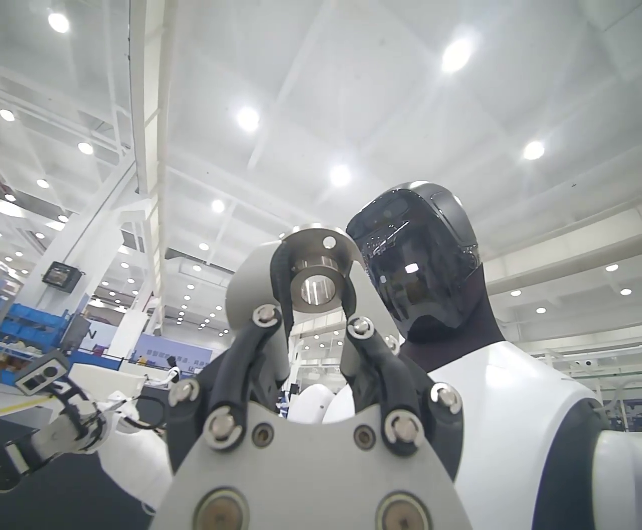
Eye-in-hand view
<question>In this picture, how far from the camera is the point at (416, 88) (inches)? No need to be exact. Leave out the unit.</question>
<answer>150</answer>
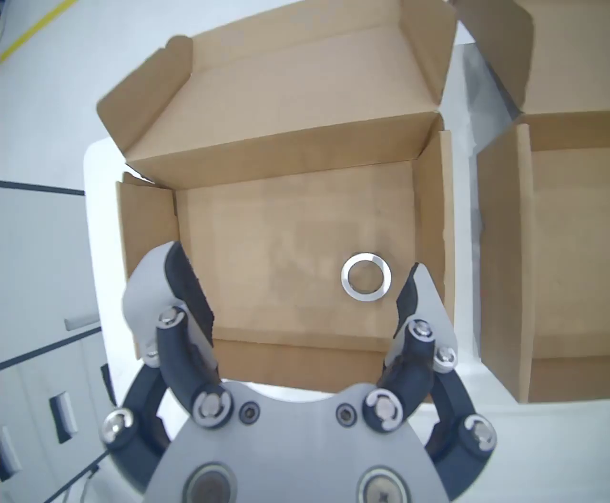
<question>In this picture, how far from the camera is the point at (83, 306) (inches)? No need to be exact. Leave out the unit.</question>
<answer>21</answer>
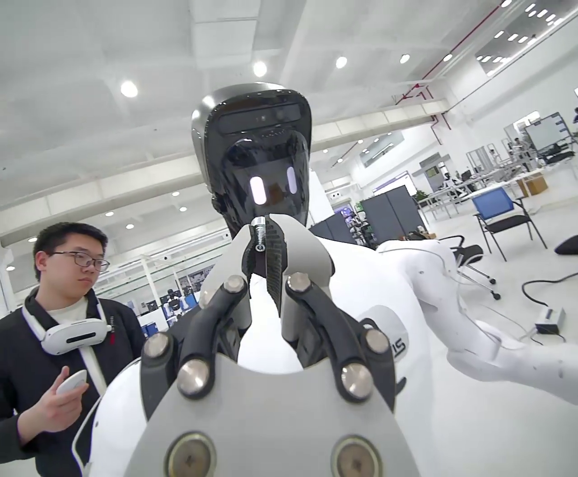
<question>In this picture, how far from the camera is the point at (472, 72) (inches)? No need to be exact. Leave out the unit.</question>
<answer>204</answer>
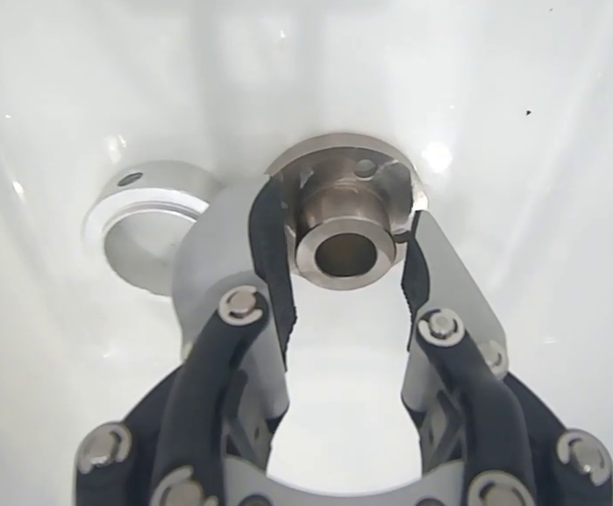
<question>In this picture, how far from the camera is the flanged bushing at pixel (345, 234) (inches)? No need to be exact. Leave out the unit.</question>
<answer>5</answer>
